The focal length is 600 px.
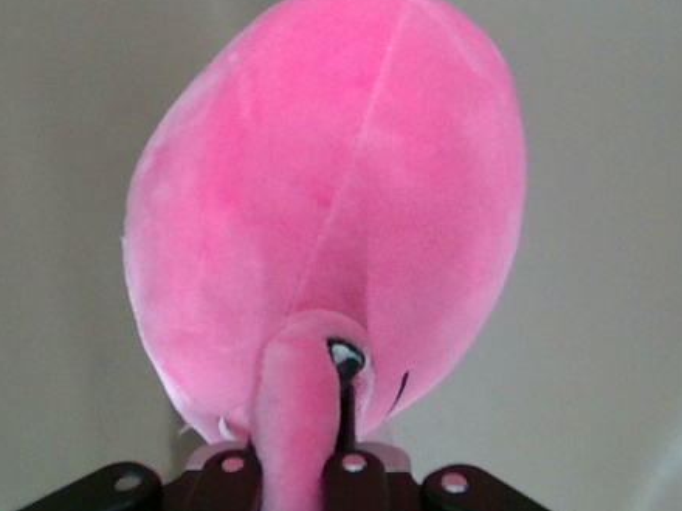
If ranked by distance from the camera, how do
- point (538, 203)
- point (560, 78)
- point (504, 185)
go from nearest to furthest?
point (504, 185) → point (560, 78) → point (538, 203)

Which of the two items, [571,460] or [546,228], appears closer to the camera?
[546,228]

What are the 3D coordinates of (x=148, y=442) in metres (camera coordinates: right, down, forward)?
(-0.201, 0.194, 0.638)

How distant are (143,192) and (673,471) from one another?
0.587 metres

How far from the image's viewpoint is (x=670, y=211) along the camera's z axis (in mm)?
449

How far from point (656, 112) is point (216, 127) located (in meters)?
0.355

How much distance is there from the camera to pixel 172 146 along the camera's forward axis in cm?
18.9

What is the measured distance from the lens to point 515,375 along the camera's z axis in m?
0.541

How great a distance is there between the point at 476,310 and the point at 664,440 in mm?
472

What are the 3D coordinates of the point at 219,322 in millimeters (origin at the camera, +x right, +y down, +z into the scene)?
(-34, 19, 169)

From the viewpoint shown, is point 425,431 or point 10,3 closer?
point 10,3

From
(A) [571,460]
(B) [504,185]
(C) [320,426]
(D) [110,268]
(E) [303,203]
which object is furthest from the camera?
(A) [571,460]

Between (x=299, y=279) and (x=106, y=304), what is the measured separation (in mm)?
437

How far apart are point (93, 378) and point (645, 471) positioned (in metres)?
0.544

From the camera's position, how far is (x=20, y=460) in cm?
67.6

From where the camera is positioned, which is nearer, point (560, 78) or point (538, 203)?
point (560, 78)

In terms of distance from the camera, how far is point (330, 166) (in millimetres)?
173

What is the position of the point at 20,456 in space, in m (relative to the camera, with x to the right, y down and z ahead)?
(-0.352, 0.220, 0.673)

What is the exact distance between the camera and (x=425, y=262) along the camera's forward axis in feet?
0.598

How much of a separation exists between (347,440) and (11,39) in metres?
0.443

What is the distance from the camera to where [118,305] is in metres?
0.554

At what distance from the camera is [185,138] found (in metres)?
0.187

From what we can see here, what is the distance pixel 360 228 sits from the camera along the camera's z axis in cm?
17.4
